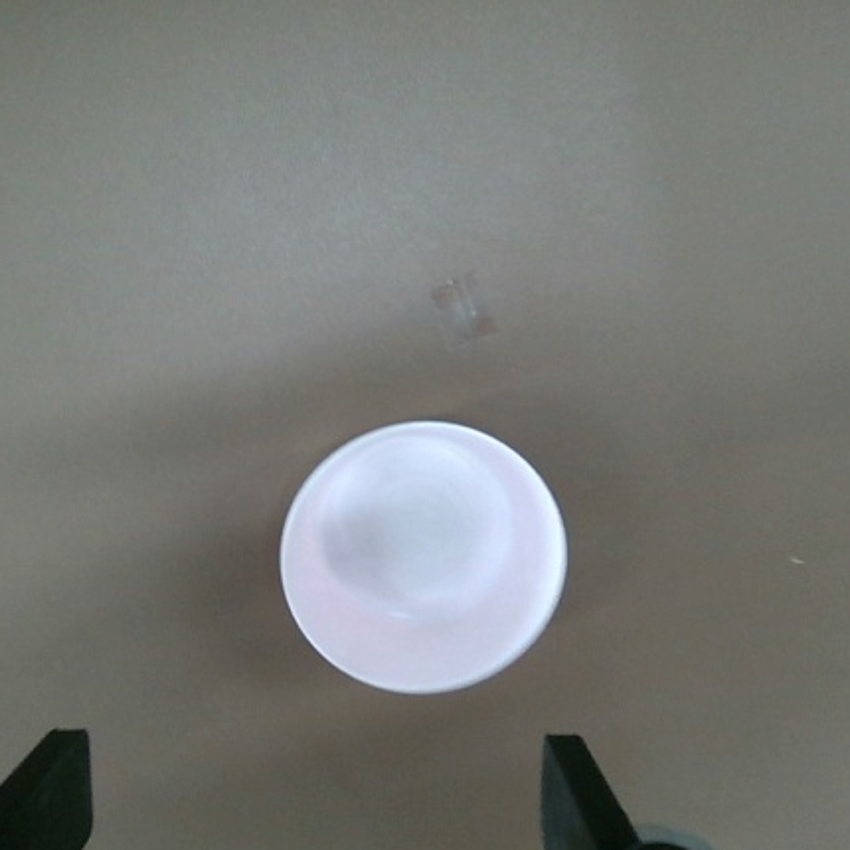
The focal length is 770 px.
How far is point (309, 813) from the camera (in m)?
0.39
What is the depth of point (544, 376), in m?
0.35
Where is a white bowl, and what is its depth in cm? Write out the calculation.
Position in the image: (425, 544)
Endpoints: (281, 557), (566, 557)
Apparent size = 566 - 281 = 285 px
Actual size ~ 12.4 cm
Distance from the camera = focal length * actual size / apparent size = 770 * 12.4 / 285 = 33.5 cm
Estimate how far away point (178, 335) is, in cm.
34.0
